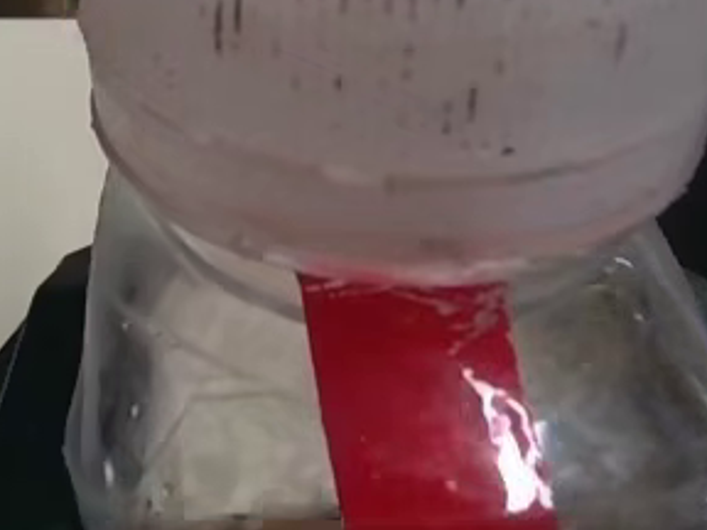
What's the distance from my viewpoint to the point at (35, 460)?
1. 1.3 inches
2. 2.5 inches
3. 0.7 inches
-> 2
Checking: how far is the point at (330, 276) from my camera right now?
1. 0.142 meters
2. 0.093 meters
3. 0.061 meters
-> 3
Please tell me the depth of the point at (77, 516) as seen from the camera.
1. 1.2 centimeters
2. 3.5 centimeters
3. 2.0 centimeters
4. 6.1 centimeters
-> 4
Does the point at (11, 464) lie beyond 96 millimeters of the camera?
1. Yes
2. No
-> 2
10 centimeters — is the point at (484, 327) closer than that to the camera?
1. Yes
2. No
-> 1
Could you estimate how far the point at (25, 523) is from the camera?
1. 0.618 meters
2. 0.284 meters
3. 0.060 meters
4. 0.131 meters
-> 3
